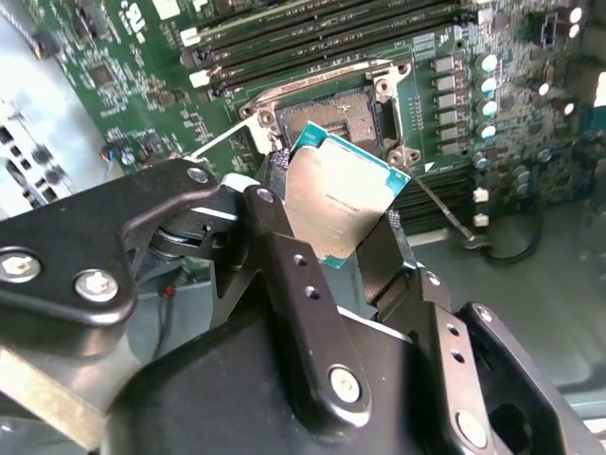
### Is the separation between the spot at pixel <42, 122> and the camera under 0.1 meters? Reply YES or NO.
NO.

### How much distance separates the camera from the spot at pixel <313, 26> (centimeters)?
19.7 centimeters.

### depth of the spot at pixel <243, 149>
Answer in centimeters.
24.3 centimeters.

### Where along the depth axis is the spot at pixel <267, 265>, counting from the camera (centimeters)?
8.4 centimeters.

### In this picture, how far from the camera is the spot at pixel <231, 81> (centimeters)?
21.3 centimeters.

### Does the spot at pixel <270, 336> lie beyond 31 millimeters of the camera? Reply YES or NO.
YES.

